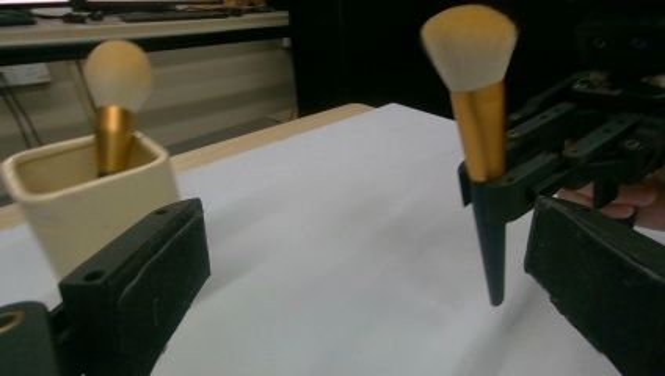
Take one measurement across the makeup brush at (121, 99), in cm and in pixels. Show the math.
Actual size ≈ 7.7 cm
Endpoints: (113, 42), (130, 153)
Size in pixels = sqrt((130 - 113)^2 + (153 - 42)^2) = 112 px
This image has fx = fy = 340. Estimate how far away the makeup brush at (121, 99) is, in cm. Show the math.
Depth = focal length * actual size / size in pixels = 340 * 7.7 / 112 = 23.4 cm
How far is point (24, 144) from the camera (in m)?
1.142
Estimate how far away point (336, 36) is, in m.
1.428
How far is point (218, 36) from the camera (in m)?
1.117
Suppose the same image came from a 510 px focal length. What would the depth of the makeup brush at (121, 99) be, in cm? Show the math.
Depth = focal length * actual size / size in pixels = 510 * 7.7 / 112 = 35.1 cm
